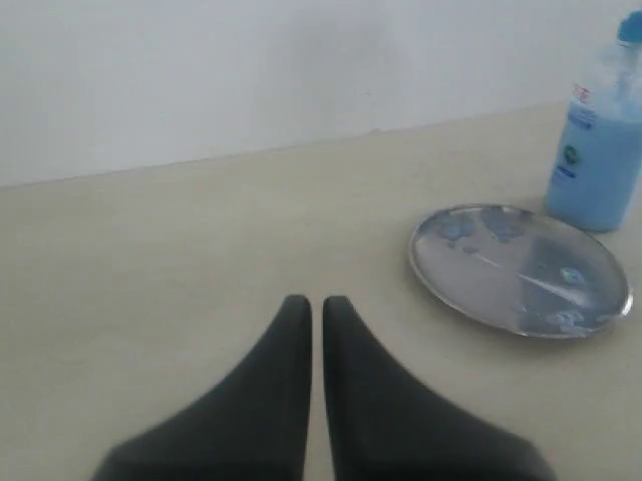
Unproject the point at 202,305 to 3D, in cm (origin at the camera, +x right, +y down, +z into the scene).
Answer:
(-10.0, 7.4, 42.2)

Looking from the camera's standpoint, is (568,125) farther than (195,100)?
No

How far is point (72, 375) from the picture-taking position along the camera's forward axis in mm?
360

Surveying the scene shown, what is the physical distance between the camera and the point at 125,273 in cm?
45.5

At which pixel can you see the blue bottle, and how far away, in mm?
[595, 170], 503 mm

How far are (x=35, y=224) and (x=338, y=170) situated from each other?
347 mm

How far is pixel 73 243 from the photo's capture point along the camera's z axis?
49.3cm

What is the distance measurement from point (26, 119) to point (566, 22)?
753 mm

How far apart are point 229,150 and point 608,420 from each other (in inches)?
20.24

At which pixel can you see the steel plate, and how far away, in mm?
[502,276], 463 mm

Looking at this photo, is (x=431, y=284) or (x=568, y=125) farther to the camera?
(x=568, y=125)

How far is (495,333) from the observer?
0.403m

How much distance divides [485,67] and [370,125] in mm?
196

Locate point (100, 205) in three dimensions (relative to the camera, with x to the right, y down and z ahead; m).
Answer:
(-0.242, -0.013, 0.551)

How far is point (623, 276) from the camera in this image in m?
0.455

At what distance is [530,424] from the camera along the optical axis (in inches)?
13.18

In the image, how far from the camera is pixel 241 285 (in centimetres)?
44.5

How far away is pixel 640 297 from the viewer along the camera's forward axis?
0.450 meters

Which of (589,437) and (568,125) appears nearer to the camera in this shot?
(589,437)
